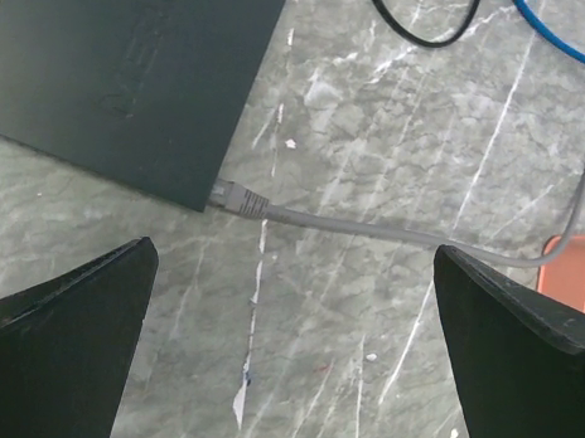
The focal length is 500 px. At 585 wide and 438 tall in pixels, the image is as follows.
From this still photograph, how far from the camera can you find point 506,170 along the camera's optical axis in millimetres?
358

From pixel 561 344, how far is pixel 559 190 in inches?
14.45

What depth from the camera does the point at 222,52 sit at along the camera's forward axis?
0.214 metres

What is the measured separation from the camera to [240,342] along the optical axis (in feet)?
0.856

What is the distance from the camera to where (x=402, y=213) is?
1.017 ft

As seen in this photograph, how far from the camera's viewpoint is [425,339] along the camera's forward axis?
33.1 centimetres

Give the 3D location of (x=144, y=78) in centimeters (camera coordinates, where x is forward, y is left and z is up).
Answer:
(19.9, 6.0, 5.7)

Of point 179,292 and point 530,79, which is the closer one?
point 179,292

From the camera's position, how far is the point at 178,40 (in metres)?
0.204

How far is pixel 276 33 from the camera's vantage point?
0.833 ft

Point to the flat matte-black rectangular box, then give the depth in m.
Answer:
[135, 32], 0.195 m

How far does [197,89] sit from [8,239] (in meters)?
0.098

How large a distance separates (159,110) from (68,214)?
0.060m

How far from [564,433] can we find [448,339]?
0.203 feet

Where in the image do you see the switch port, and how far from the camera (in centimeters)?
(207, 183), 21.7 centimeters

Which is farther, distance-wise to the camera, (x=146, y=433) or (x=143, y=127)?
(x=146, y=433)

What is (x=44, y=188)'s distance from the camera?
0.682ft

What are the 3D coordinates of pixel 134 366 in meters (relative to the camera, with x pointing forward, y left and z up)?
(0.234, 0.073, -0.069)

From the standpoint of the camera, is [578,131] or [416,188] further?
[578,131]
